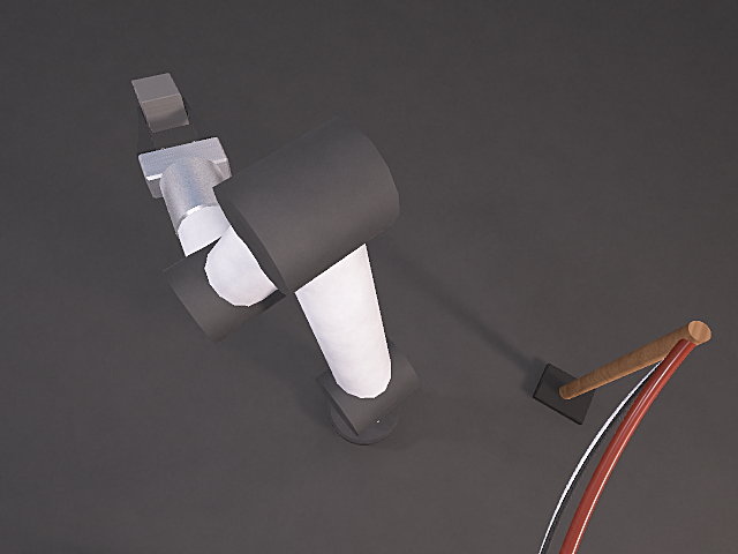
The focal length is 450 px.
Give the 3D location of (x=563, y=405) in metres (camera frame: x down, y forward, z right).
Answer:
(0.198, 0.694, 0.299)

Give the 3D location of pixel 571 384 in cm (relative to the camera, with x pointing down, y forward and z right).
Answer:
(15.9, 66.4, 29.8)

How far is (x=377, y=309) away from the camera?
40.1 cm

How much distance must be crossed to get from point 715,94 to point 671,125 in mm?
160

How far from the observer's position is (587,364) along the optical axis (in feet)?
2.423

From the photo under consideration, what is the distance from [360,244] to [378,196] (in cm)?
3.7

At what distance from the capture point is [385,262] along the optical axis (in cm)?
80.7

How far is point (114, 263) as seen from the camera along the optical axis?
791mm

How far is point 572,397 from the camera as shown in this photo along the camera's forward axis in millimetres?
685

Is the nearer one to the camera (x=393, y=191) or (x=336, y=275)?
(x=393, y=191)

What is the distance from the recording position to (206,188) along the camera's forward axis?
45.2 cm

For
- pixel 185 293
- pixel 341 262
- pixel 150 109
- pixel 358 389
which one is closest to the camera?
pixel 341 262

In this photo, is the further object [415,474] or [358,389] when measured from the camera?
[415,474]

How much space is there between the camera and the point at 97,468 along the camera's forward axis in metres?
0.651

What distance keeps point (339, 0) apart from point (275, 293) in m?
0.984

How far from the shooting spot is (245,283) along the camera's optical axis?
1.166 feet

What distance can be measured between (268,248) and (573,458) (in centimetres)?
62.8
